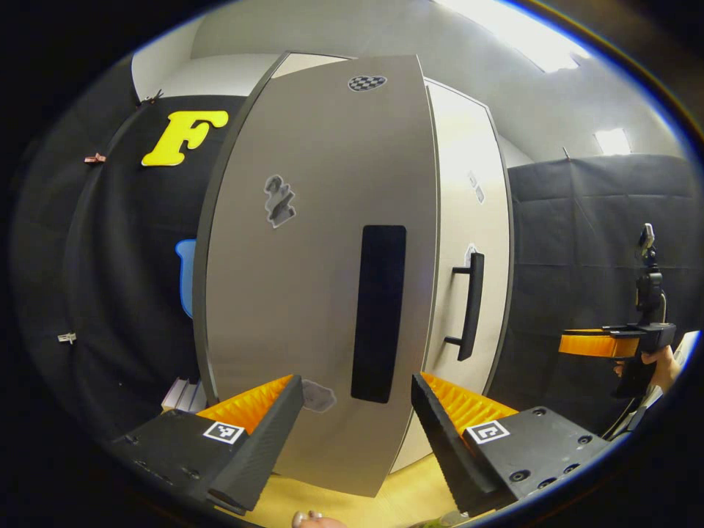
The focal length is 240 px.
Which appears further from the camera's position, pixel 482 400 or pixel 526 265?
pixel 526 265

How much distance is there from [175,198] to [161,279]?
289 millimetres

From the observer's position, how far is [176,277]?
574mm

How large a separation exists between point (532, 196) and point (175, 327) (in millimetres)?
1639

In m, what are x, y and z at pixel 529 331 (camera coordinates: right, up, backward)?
(0.738, -0.316, -0.734)

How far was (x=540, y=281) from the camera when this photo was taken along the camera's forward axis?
0.775 m

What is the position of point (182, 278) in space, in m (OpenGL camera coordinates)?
(-0.522, -0.048, -0.585)

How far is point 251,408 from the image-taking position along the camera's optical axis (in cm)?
9.3

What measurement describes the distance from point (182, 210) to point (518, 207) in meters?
1.446

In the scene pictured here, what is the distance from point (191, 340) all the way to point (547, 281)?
4.524 feet

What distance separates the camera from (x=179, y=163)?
55.7cm

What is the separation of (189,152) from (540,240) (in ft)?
4.887

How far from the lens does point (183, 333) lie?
1.890ft

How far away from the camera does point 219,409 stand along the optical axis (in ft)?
0.274

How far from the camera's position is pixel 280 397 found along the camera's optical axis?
0.357 feet

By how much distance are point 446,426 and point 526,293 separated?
3.398 ft

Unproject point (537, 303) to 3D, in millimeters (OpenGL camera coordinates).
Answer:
(785, -190, -753)

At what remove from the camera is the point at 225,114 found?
63.0 centimetres

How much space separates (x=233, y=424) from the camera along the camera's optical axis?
75 millimetres
